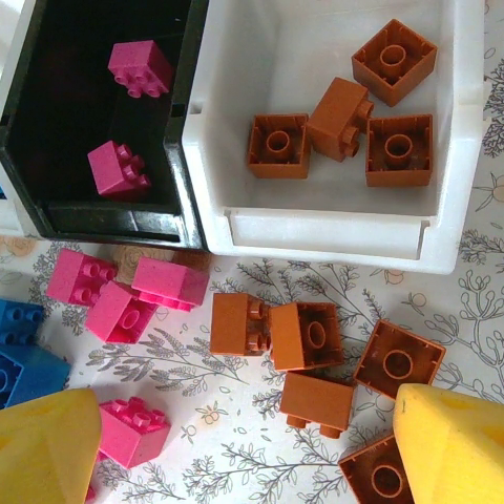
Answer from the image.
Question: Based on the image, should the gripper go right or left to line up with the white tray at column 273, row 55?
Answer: right

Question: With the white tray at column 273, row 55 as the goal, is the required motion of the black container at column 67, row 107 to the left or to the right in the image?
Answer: right

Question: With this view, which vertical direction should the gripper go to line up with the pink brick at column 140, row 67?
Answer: up

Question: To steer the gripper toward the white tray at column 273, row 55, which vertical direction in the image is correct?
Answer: up

